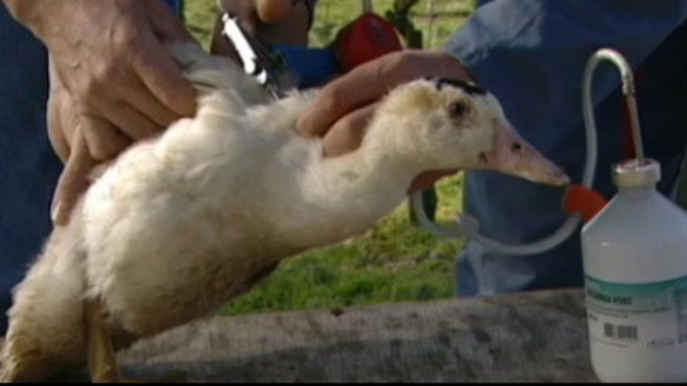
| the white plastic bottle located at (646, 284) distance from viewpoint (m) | 1.70 |
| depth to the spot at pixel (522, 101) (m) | 1.82 |
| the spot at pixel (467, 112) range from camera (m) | 1.64 |
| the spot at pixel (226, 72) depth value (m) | 1.73 |
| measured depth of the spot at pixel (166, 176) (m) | 1.69 |
